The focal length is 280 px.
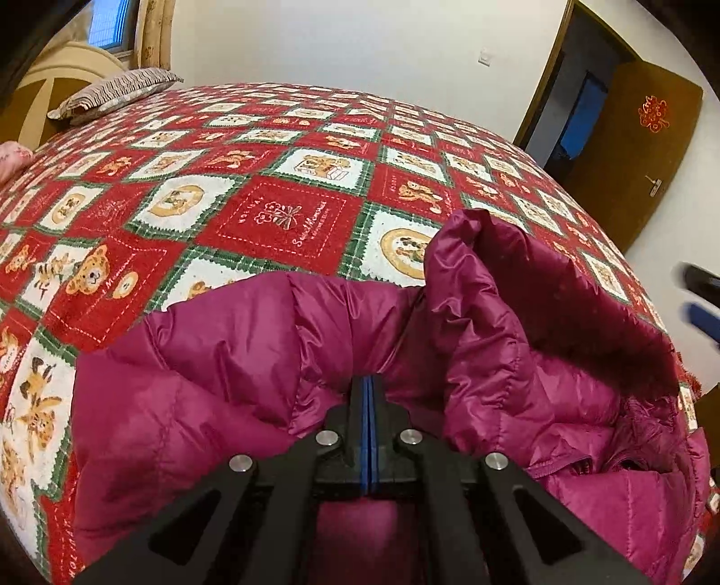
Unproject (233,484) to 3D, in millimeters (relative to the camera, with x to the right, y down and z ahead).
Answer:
(-32, 44, 53)

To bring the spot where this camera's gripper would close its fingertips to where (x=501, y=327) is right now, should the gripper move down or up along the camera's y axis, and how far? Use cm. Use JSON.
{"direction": "up", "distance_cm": 2.7}

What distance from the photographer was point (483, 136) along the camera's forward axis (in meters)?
0.66

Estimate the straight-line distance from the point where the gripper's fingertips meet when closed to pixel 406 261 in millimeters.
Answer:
82

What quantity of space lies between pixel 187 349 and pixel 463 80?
2031mm

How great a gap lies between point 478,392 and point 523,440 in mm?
30

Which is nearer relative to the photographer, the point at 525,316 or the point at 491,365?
the point at 491,365

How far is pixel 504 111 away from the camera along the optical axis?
1373 millimetres

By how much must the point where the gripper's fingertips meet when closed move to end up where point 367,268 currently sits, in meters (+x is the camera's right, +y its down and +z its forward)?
(0.003, -0.058, 0.032)

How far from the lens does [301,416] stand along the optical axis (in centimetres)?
9.7

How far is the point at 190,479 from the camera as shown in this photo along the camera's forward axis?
0.06m

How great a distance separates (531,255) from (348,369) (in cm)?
10.3

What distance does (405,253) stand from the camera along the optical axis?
178mm

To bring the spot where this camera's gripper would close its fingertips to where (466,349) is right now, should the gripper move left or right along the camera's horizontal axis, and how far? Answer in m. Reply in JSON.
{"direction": "right", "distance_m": 0.039}

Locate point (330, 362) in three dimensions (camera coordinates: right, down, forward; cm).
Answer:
(-1.2, 2.2, 10.8)

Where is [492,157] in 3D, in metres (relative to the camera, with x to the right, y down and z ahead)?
(0.275, -0.318, 0.475)

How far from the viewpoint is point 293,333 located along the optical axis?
0.340ft

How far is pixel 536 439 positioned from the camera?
8.7cm

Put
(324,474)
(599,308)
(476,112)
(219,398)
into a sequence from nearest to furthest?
(324,474) < (219,398) < (599,308) < (476,112)

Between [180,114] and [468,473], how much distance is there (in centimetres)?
66.7

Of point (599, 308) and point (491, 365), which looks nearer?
point (491, 365)

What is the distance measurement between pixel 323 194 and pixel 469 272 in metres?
0.14

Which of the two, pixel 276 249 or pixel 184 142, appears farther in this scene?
pixel 184 142

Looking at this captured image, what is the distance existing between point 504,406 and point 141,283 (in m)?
0.19

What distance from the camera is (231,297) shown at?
101 millimetres

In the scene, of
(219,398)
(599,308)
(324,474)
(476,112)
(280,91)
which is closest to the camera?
(324,474)

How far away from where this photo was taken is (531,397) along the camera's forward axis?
0.09 meters
